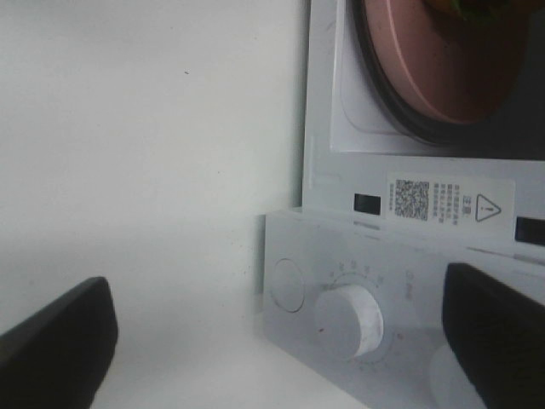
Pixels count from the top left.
Seen from the camera, the white dial seen at column 346, row 319 lies at a depth of 22.3 cm.
Seen from the camera, the spot at pixel column 273, row 366 lies at a depth of 35.3 cm.
Seen from the camera, the spot at pixel column 53, row 123 lies at a depth of 22.9 cm.
Seen from the camera, the spot at pixel column 111, row 179 lies at a depth of 25.1 cm.
